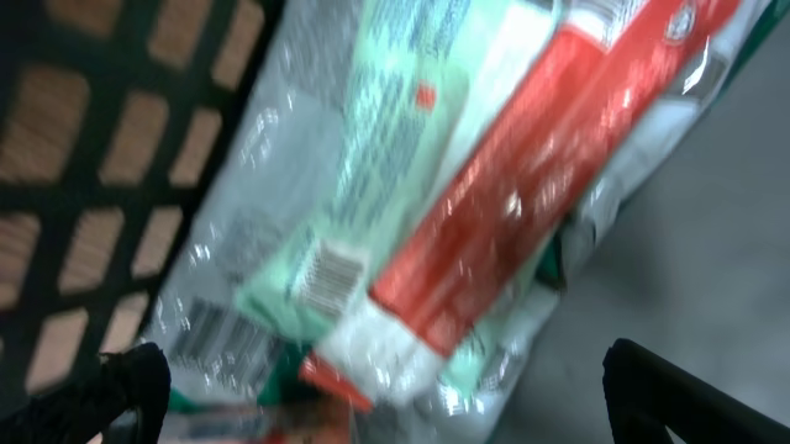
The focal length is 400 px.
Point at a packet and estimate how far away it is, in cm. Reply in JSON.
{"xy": [623, 45], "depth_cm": 9.3}
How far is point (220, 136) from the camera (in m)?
0.136
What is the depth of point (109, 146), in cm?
10.5
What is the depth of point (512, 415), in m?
0.143
